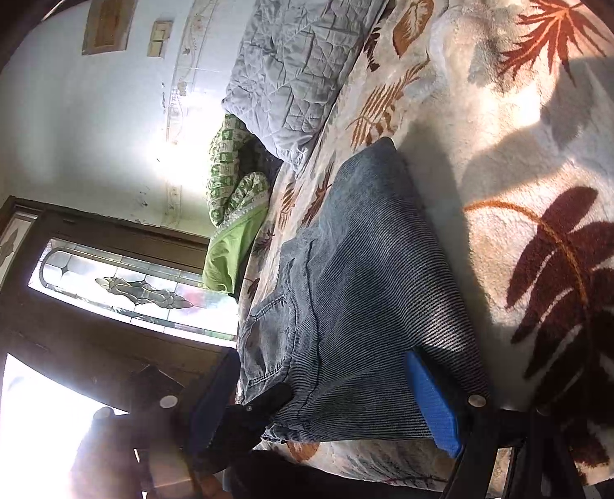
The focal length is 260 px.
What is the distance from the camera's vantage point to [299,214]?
0.474 meters

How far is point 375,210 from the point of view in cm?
13.8

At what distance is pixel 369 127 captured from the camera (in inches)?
10.73

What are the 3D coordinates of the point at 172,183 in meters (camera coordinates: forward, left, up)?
(1.206, 0.717, 0.369)

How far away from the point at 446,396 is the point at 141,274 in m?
1.430

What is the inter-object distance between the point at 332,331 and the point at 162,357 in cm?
112.5

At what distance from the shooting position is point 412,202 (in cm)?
13.1

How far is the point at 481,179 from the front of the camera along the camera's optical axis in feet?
0.321

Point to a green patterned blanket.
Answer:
[232, 195]

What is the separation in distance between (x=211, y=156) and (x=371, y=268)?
0.951 metres

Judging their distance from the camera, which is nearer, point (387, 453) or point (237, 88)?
point (387, 453)

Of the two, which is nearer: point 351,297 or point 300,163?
point 351,297

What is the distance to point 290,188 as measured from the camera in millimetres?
619

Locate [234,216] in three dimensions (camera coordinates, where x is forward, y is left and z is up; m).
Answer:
(0.762, 0.224, 0.106)

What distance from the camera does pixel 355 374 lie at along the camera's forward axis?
5.07 inches

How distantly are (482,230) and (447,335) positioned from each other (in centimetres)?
4.9

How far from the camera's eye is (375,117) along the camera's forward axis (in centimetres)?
26.3

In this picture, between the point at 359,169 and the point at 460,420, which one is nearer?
the point at 460,420
